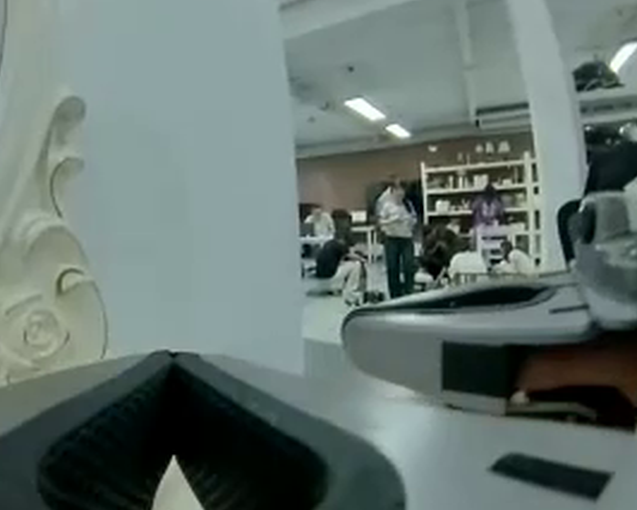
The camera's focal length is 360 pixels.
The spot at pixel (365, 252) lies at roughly 5234 mm from the camera.
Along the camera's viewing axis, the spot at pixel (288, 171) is 786 mm out.
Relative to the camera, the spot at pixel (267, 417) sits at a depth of 79 mm.
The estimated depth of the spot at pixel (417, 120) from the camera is 5310 mm.
